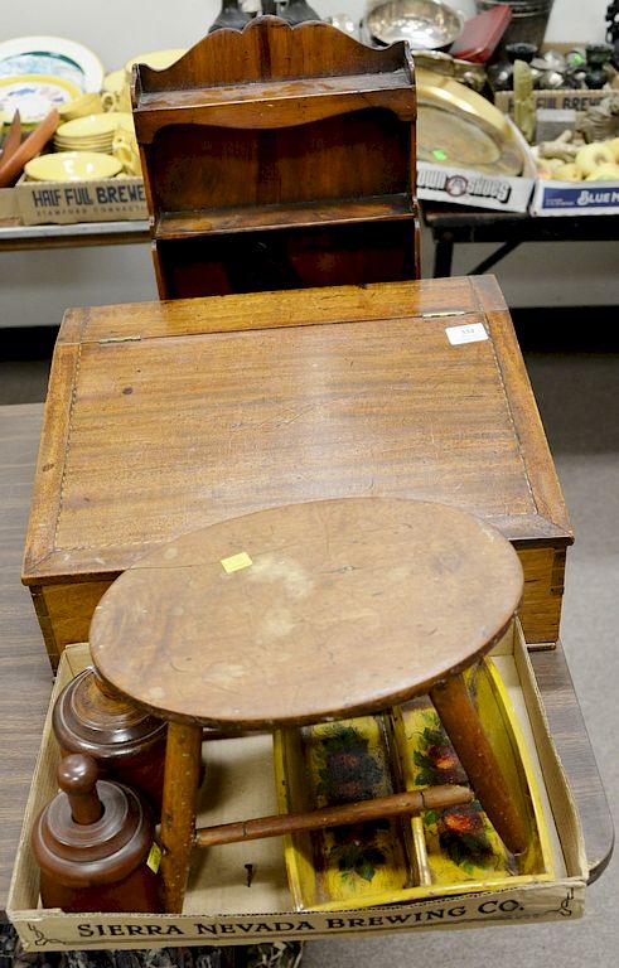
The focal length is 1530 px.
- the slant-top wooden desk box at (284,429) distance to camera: 1.4 meters
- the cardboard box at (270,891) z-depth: 1.2 meters
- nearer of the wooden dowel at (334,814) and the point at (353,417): The wooden dowel at (334,814)
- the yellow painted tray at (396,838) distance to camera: 1.2 meters
